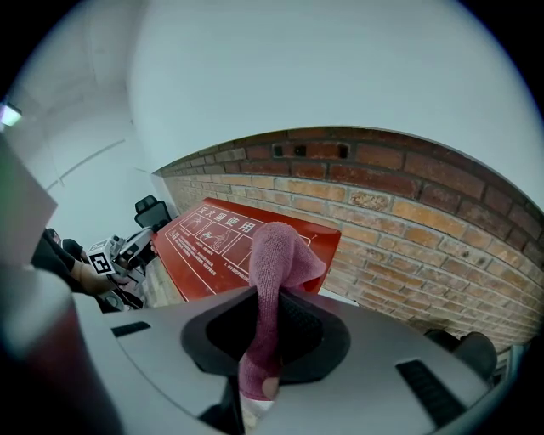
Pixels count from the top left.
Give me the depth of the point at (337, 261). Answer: 18.3 inches
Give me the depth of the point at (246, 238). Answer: 7.5 inches
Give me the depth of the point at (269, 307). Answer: 3.4 inches
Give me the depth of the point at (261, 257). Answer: 3.9 inches
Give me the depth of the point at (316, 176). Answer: 13.9 inches
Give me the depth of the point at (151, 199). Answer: 55.3 inches
